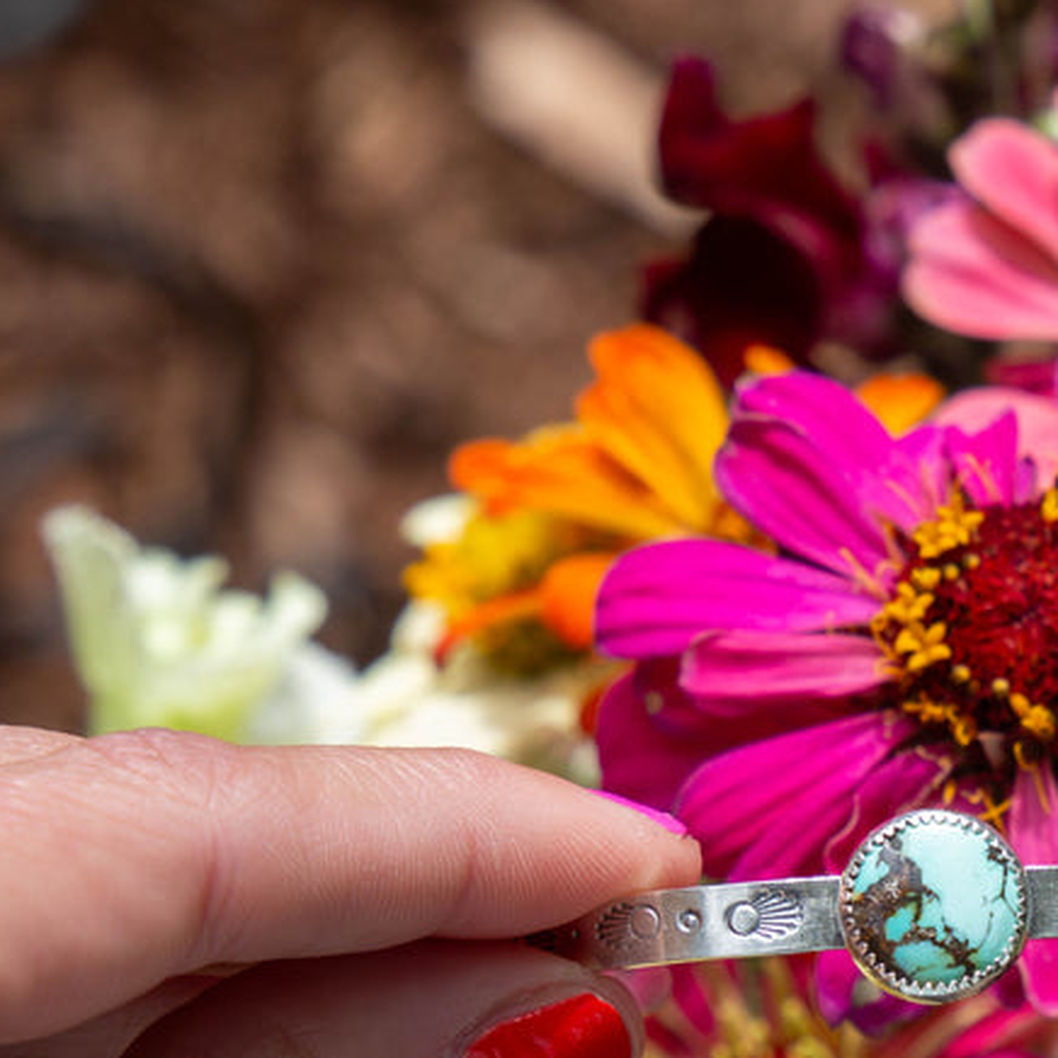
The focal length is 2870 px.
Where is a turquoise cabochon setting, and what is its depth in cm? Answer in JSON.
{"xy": [935, 906], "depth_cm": 23.3}
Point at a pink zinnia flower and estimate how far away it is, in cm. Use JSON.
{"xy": [1047, 632], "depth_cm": 25.1}
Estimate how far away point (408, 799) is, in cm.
23.8
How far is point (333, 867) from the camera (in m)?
0.235
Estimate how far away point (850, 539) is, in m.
0.257
